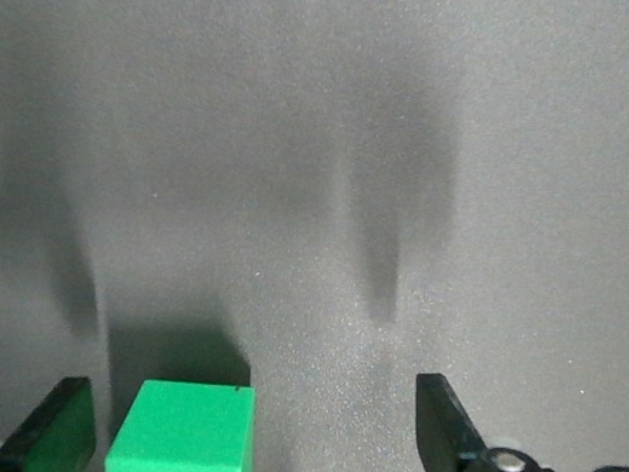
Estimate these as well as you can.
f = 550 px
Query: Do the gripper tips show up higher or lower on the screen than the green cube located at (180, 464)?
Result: Higher.
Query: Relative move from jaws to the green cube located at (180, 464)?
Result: Left by 0.7 in, then down by 0.1 in, then back by 0.9 in.
